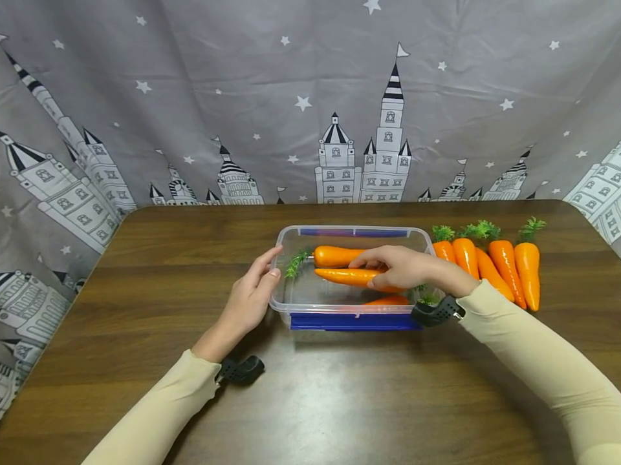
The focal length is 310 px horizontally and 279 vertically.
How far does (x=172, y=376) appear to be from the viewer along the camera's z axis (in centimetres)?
38.6

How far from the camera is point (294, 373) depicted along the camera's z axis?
449mm

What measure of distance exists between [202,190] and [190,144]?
0.113 meters

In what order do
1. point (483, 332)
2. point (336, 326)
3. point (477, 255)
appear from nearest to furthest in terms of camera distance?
point (483, 332), point (336, 326), point (477, 255)

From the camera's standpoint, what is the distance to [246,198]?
2.270 ft

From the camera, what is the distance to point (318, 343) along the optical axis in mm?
479

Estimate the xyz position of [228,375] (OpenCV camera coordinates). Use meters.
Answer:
(-0.103, 0.205, 0.416)

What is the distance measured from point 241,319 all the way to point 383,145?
0.414m

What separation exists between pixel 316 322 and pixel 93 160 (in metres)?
0.553

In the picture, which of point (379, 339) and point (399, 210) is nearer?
point (379, 339)

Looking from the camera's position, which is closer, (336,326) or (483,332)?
(483,332)

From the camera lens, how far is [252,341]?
0.485 metres

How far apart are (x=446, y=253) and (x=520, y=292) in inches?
5.56

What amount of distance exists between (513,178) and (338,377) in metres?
0.562

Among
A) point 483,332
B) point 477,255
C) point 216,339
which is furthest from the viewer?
point 477,255

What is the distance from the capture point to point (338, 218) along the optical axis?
0.665 metres

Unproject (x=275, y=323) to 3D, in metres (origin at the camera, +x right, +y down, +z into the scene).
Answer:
(-0.055, 0.160, 0.505)

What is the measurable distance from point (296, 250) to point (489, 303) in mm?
316

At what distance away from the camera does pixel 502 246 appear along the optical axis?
548 mm

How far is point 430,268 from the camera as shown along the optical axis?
0.390 meters

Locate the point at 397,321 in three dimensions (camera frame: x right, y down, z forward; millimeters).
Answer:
(127, 145, 445)

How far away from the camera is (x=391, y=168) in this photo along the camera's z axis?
0.615 m

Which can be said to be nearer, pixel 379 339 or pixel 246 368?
pixel 246 368
